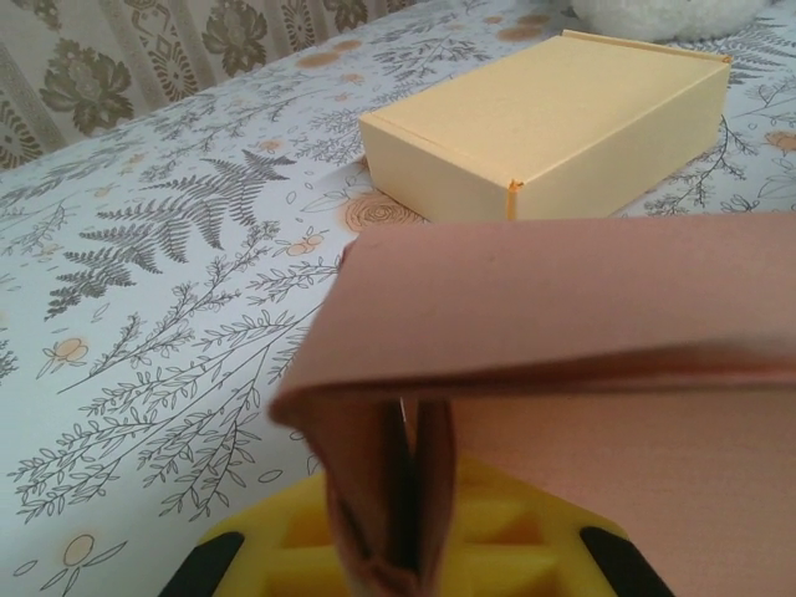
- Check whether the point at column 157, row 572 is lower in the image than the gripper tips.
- yes
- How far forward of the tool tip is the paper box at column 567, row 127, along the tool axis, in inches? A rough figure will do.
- 6 inches
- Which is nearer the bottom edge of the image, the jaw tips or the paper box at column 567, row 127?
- the jaw tips
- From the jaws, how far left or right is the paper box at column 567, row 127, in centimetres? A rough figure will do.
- right by 7 centimetres
